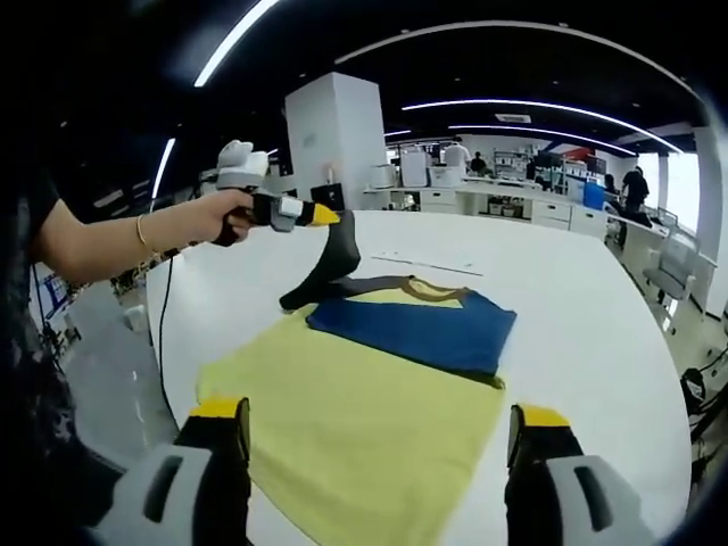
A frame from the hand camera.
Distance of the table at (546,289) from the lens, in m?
0.402 meters
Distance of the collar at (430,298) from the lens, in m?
0.419 meters
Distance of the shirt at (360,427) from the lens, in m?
0.219 meters
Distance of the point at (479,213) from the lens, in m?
4.217 meters
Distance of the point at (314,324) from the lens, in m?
0.380 meters
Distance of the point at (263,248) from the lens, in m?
0.889 meters
